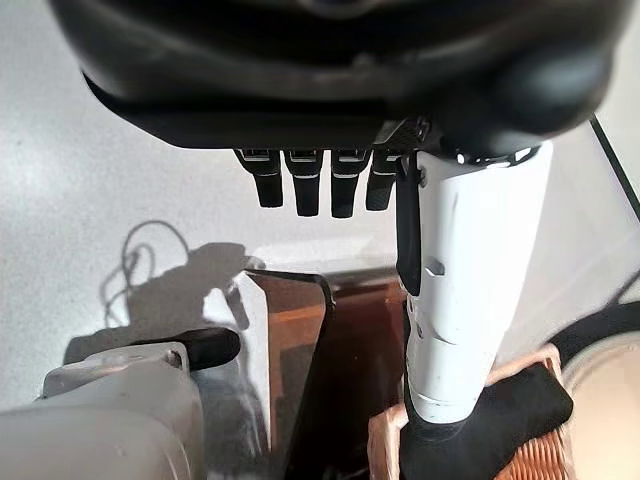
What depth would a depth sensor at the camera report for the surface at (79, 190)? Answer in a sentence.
Its depth is about 21.3 inches.
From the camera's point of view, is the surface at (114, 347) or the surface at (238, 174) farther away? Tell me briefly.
Looks like the surface at (238, 174).
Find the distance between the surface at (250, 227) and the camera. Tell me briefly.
Somewhere near 25.7 inches.
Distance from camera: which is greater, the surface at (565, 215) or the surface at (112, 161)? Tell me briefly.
The surface at (565, 215), I'd say.
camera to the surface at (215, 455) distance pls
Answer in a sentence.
I'd estimate 20.7 inches.
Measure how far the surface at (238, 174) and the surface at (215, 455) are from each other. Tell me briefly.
Roughly 20.0 inches.
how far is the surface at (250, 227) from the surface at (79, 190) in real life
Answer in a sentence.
My estimate is 11.4 inches.
